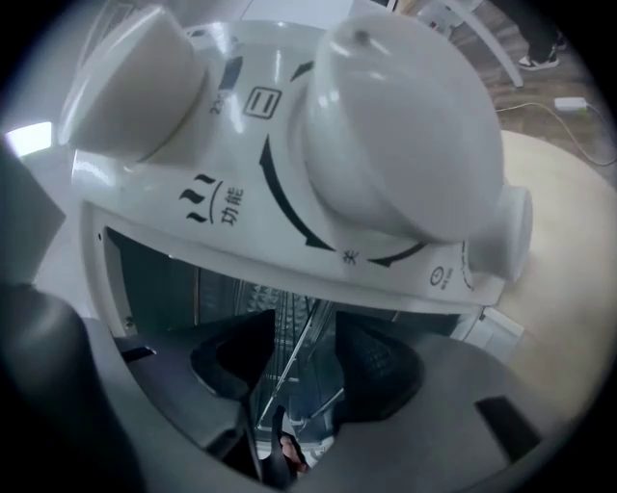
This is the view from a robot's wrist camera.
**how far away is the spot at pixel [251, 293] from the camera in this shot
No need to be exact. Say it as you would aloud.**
Thirty-one centimetres.

